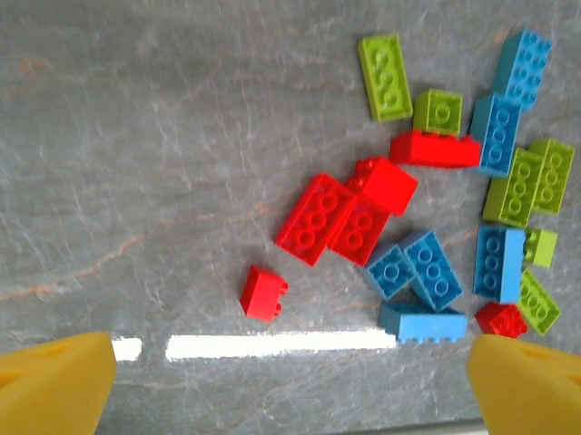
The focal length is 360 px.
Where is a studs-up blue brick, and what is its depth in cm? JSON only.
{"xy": [499, 245], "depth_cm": 30.7}
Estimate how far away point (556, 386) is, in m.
0.065
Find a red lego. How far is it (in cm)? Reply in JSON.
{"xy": [420, 149], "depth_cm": 27.4}
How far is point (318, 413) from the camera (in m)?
0.298
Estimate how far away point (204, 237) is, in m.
0.266
